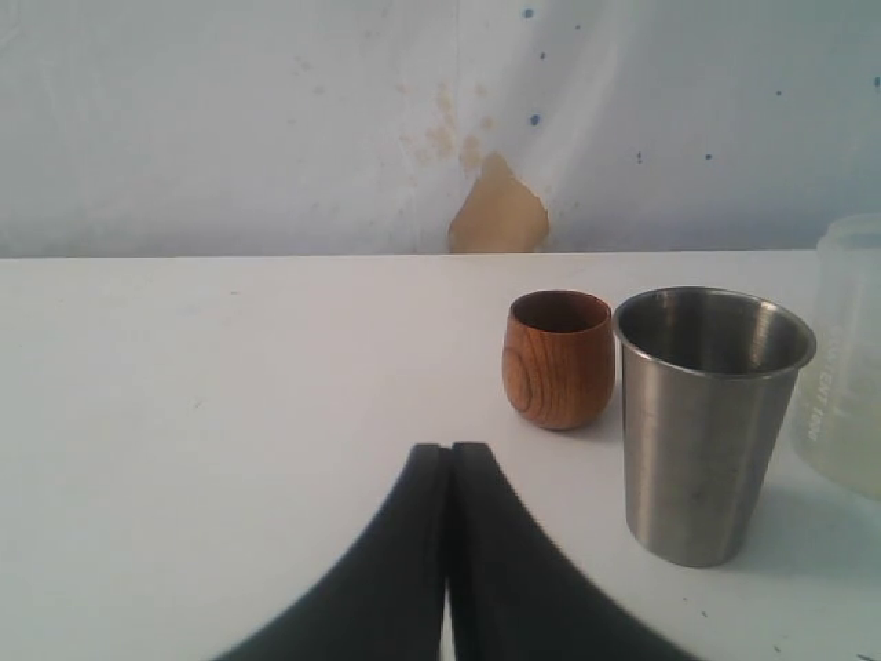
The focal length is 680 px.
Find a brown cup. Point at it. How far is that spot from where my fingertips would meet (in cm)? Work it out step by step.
Where the fingertips would meet: pixel (448, 481), depth ≈ 12.0 cm
Brown cup: pixel (558, 357), depth ≈ 40.6 cm
Ahead = object depth - fingertip depth = 40.6 - 12.0 = 28.6 cm
Right of the fingertips ≈ 7.0 cm
Down from the fingertips ≈ 0.2 cm
Straight-line distance = √(ahead² + right² + down²) = √(28.6² + 7.0² + 0.2²) = 29.4 cm
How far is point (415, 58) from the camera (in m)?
0.666
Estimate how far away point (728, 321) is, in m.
0.348
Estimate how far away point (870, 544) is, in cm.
35.5
